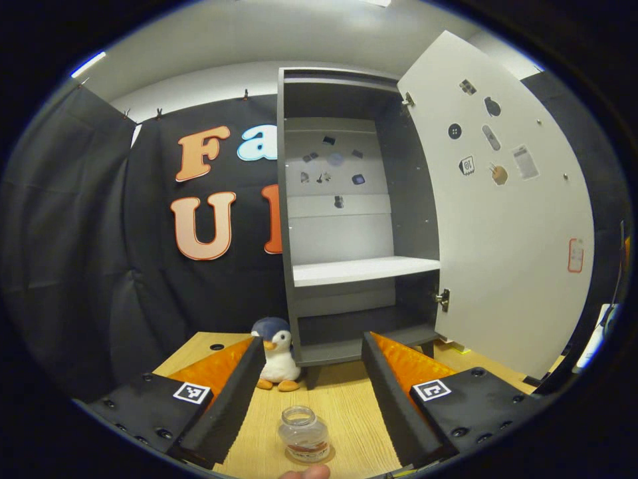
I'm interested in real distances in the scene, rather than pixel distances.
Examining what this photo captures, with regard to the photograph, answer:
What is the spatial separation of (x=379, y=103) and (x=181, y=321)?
1382 mm

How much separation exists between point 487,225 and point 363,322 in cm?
45.2

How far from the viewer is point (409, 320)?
54.4cm

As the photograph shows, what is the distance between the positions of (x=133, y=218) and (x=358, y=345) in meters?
1.108

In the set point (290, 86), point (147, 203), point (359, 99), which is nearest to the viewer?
point (290, 86)

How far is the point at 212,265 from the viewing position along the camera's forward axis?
0.840 meters

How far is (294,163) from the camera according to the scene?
2.356 ft

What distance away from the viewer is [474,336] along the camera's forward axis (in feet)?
1.020

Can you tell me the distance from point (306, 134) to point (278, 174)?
1.446 ft

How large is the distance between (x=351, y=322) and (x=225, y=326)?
600 millimetres

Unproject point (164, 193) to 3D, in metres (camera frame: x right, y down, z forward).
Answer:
(-0.736, -0.256, 0.814)

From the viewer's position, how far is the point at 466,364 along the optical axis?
39.7cm

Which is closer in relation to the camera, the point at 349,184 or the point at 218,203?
the point at 349,184

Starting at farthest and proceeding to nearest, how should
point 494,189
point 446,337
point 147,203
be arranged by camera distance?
point 147,203 > point 446,337 > point 494,189

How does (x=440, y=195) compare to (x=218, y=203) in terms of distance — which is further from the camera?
(x=218, y=203)

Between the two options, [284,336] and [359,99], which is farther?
[359,99]

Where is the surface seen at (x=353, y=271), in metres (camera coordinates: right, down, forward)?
(0.075, 0.078, 0.454)

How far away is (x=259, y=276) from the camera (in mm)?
864

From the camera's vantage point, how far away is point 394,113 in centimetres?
57.9

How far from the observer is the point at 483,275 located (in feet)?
1.039

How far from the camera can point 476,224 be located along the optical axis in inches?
13.24

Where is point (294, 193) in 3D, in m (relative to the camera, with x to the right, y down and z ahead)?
(-0.082, -0.178, 0.713)

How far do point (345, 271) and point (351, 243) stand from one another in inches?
10.96
